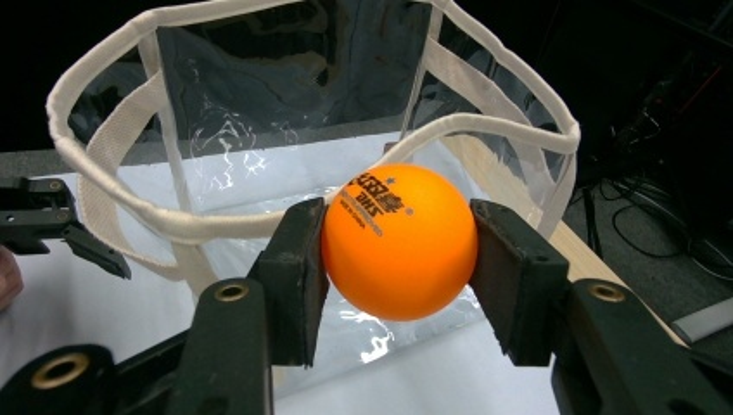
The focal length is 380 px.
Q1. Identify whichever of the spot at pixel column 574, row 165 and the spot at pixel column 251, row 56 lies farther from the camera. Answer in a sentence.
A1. That's the spot at pixel column 251, row 56.

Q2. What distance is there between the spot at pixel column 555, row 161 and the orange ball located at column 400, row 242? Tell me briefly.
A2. About 16.9 cm apart.

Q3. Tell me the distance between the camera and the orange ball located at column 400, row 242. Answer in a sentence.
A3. The depth is 8.5 cm.

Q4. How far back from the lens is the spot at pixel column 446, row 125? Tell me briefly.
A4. Looks like 20.7 cm.

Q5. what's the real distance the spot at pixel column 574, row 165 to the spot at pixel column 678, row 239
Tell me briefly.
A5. Looks like 166.9 cm.

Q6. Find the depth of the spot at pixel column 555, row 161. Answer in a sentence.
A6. It's 21.5 cm away.

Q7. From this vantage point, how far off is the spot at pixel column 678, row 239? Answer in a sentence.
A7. The depth is 144.9 cm.

